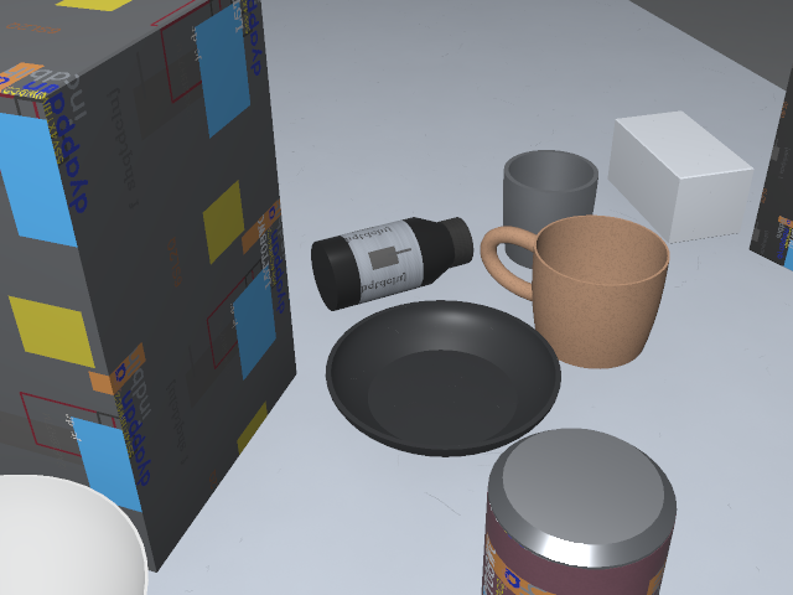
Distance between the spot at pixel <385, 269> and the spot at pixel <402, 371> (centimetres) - 6.8 centimeters
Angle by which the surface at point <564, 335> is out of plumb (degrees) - 7 degrees
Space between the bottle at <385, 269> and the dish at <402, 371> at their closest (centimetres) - 2.6 centimeters
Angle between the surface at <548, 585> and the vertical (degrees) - 0 degrees
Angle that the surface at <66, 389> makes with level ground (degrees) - 90 degrees
